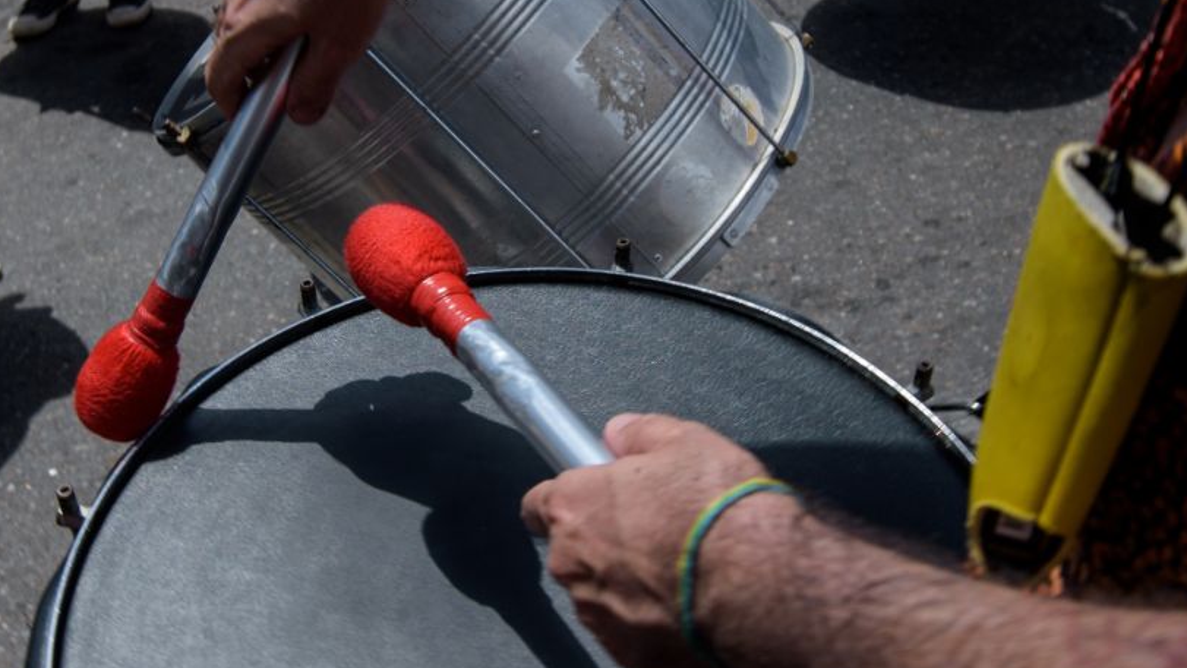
Taking depth into account, the spot at pixel (299,500) and the red-tipped mallet at (169,296) are 14 cm apart.
In camera coordinates, the red-tipped mallet at (169,296) has a depth of 101 cm.
The depth gap between the spot at pixel (1177,667) and the farther spot at pixel (170,510) is 43 cm.
The spot at pixel (328,443) is at a depth of 105 cm.
